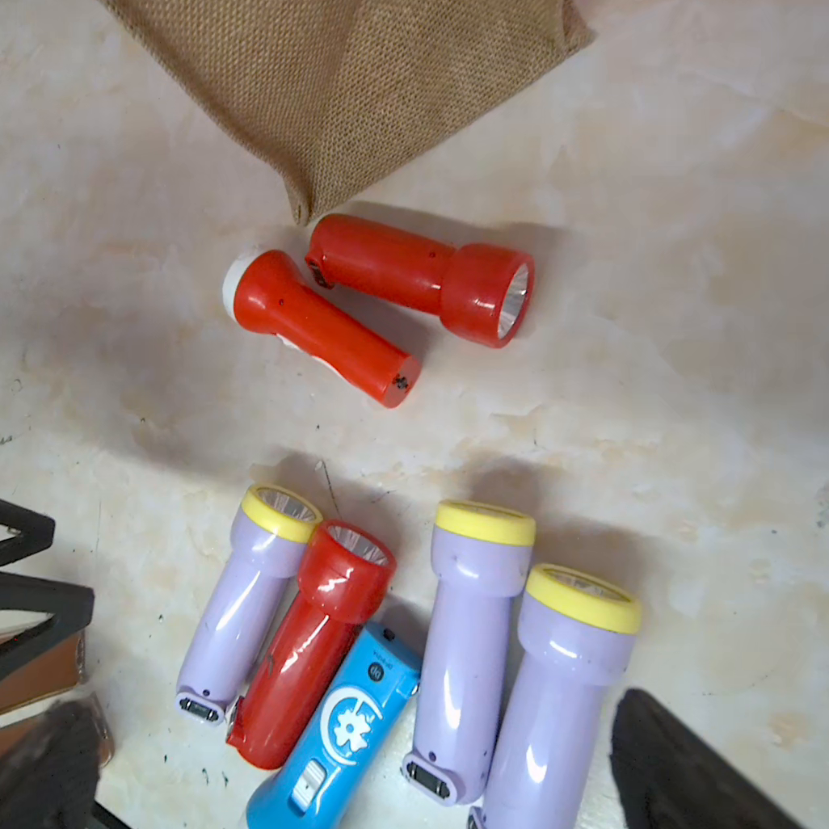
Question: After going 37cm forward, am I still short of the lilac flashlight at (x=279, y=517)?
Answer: no

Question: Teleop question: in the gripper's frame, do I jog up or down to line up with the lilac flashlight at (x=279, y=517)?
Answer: You'd move down.

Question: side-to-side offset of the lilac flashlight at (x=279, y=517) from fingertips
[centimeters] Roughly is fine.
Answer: Best guess: 4cm to the left.

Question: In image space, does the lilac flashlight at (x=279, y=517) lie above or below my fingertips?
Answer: The lilac flashlight at (x=279, y=517) appears above the fingertips in the image.

